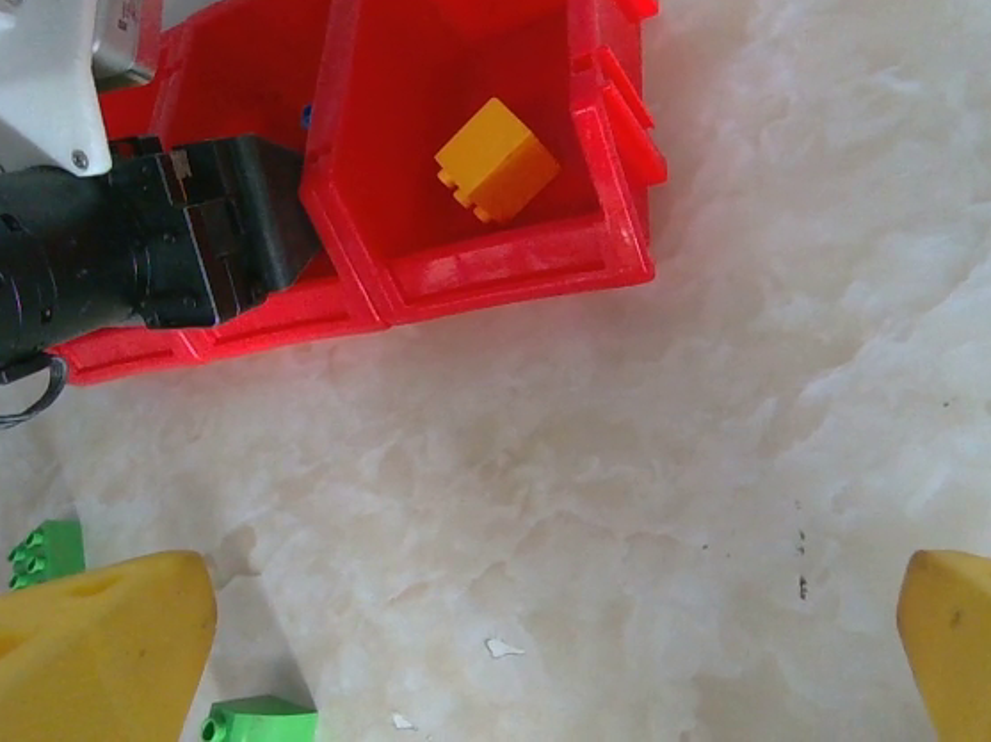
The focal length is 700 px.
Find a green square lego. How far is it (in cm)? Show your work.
Location: (265, 710)
Endpoints: (209, 718), (315, 718)
Size in the image = 315 - 209 = 106 px
Physical size: about 4.1 cm
Depth = focal length * physical size / size in the image = 700 * 4.1 / 106 = 27.1 cm
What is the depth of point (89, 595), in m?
0.077
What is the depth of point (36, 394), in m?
0.479
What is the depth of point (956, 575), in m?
0.083
